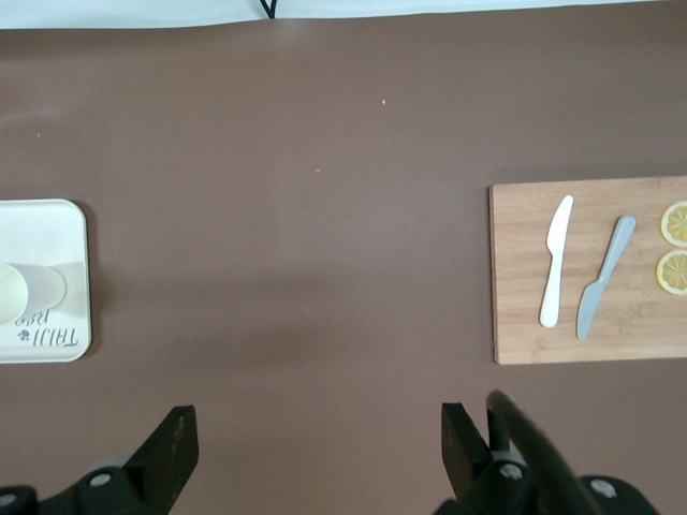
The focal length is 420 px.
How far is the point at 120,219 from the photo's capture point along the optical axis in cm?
56.2

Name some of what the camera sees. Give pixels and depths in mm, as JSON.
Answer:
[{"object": "tray", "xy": [43, 231], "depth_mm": 561}]

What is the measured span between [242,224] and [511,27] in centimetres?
44.4

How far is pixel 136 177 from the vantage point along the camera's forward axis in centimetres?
56.0

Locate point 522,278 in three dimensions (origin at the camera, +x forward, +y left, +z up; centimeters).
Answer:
(54.3, -23.1, -2.5)

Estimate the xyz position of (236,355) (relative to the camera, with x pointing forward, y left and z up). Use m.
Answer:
(0.566, 0.149, -0.132)

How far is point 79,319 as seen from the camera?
565 millimetres

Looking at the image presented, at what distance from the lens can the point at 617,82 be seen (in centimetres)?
54.4

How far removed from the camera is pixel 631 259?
1.766 ft

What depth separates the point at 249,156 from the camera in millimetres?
556

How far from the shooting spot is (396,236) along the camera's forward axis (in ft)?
1.826

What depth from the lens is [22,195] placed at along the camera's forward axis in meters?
0.563

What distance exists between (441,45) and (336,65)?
0.142m

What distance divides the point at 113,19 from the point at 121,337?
43.1 centimetres

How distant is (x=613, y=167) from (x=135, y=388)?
0.714m
